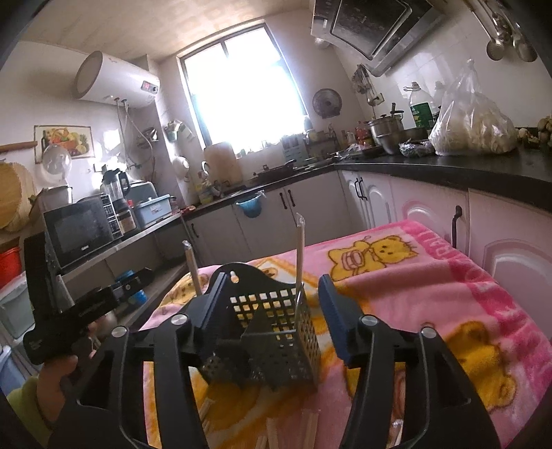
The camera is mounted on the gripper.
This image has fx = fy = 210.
[request] Which object lies further away from the lens, the spot at pixel (244, 83) or the pink cartoon blanket located at (431, 277)?
[reply] the spot at pixel (244, 83)
[request] So how far away from us is the spot at pixel (176, 302) in this picture? Give it in cm. Don't use digits.
[reply] fifty-six centimetres
[request] which one closer to camera, the spot at pixel (153, 303) or the spot at pixel (215, 184)?
[reply] the spot at pixel (153, 303)
[request] Say how far the pink cartoon blanket located at (431, 277) is from the spot at pixel (153, 303). Give it in cm. Don't use digits.
[reply] one hundred twenty-eight centimetres
[request] I want to know how far the spot at pixel (211, 249) is from the spot at pixel (197, 349). Give it in cm. Don't use digits.
[reply] one hundred seventy centimetres
[request] Is it the spot at pixel (197, 349) or the spot at pixel (331, 232) that's closer to the camera?
[reply] the spot at pixel (197, 349)
